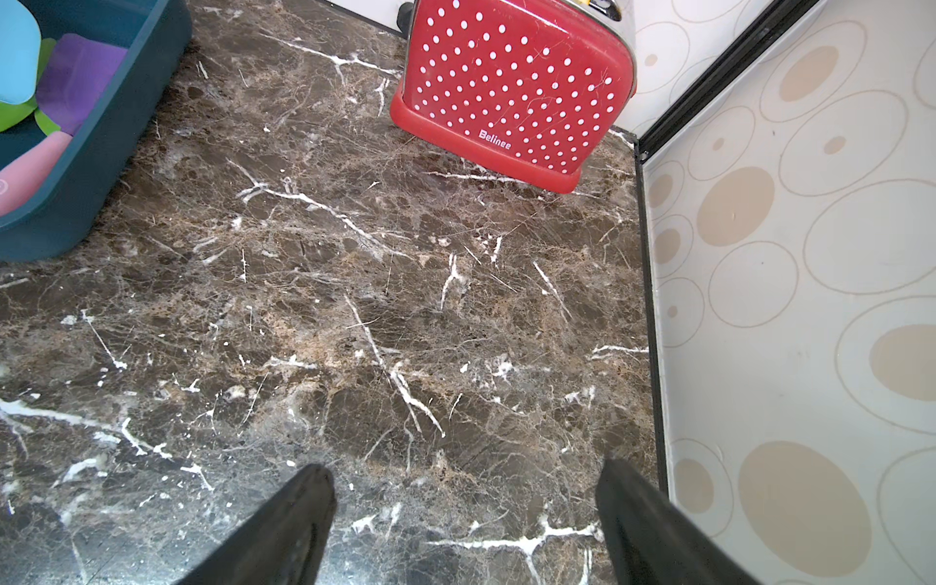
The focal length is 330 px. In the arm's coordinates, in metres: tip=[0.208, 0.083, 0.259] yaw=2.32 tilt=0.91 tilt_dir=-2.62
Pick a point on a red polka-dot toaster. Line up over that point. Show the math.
Red polka-dot toaster: pixel (518, 84)
Where the gripper would land: (396, 453)
Offset right in the image: about 0.089 m
Offset up in the image: about 0.344 m
Image right, in the arm's axes = (cos(yaw), sin(yaw)) = (cos(2.32), sin(2.32)) = (-0.681, 0.732)
Image up, in the arm's axes = (-sin(yaw), cos(yaw)) = (-0.732, -0.681)
Move = offset right * image right + offset up * image up = 0.089 * (-0.681, 0.732) + 0.344 * (-0.732, -0.681) = (-0.312, -0.169) m
Target = tip + move = (0.208, 0.083) + (-0.312, -0.169) = (-0.104, -0.086) m
Length of the move = sqrt((-0.312)^2 + (-0.169)^2) = 0.355 m
Already lined up (within 0.02 m)? 0.355 >= 0.02, so no
